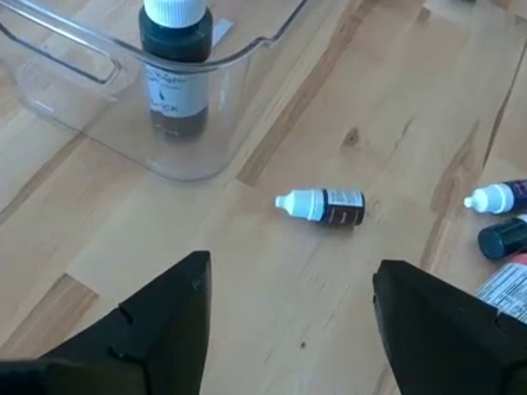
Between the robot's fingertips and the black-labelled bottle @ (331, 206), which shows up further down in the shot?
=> The robot's fingertips
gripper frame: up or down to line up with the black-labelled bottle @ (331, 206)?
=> Down
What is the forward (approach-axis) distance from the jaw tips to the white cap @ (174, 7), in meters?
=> 0.113 m
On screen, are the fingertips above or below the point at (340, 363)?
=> Above
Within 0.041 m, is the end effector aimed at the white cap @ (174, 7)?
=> No
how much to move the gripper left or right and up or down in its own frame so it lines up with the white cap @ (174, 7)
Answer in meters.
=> Left by 0.046 m; up by 0.065 m
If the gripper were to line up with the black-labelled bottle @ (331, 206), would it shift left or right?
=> Right
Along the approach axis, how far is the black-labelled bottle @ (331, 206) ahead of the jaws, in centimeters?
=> 13.3 cm
